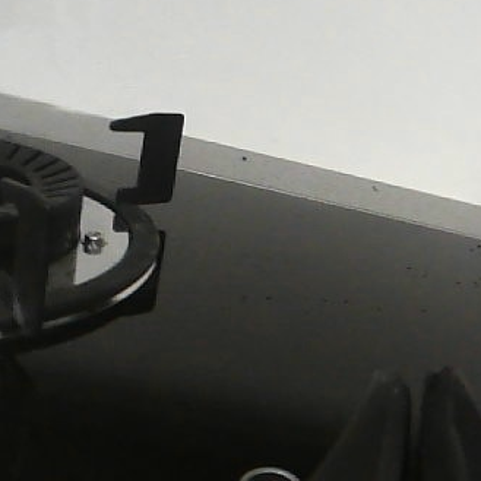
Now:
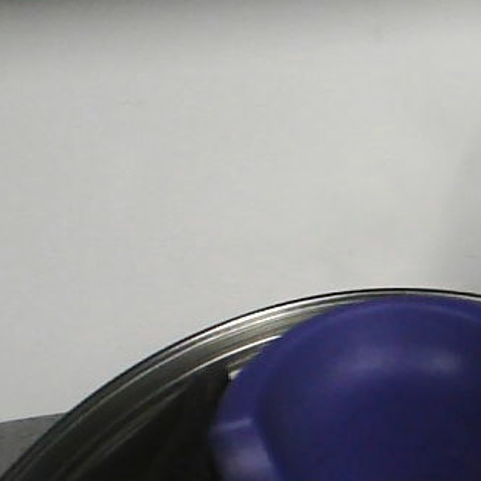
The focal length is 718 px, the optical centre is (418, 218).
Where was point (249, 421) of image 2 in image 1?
moved
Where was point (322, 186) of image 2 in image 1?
[479, 13]
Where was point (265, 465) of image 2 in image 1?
moved
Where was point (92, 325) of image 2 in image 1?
[266, 67]
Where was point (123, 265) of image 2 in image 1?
[312, 22]
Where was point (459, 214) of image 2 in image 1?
out of view
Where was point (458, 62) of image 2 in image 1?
out of view
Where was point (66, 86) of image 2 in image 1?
out of view
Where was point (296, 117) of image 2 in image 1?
out of view
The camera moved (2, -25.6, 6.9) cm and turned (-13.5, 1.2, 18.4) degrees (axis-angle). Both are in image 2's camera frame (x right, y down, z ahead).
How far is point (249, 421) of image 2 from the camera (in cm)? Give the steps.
Same point in image 1: it moved, so can't triangulate
Depth by eye ≈ 9.7 cm
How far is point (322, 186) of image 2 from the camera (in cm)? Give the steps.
Same point in image 1: (479, 13)
Lens distortion: small
Corrected for the turn = (479, 13) rotated by (13.5, -1.2, -18.4) degrees = (366, -192)
Disparity in y = -192 - 186 = -378 px
Pixels from centre = -192 - 218 = -410 px
Depth = (focal length × move down - pixels from centre × move ahead) / disparity = (718 × (-25.6) - (-410) × 6.9) / (-378) = (-18380.8 - (-2829)) / (-378) = -15551.8 / (-378) = 41.1 cm
